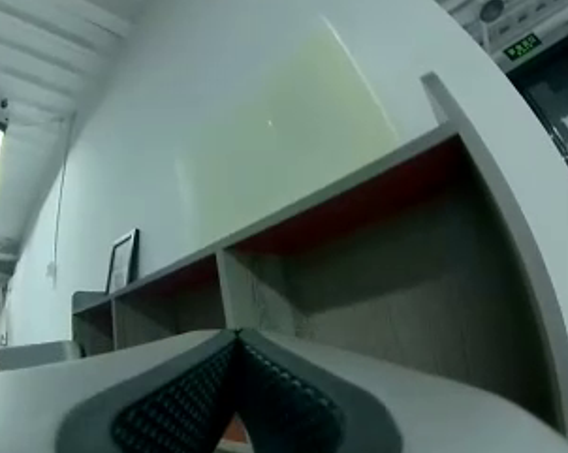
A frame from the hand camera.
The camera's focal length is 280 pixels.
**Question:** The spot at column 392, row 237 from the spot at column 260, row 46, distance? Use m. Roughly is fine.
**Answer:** My estimate is 0.47 metres.

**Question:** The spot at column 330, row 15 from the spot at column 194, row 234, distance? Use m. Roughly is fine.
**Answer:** My estimate is 0.50 metres.

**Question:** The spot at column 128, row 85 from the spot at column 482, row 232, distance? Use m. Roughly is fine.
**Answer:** My estimate is 1.29 metres.

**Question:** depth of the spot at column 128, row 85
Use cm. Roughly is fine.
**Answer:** Close to 101 centimetres.

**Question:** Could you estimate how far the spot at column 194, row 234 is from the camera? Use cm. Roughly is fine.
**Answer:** It's roughly 57 centimetres from the lens.

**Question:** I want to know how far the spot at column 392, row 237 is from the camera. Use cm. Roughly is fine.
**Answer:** The camera is 33 centimetres from the spot at column 392, row 237.

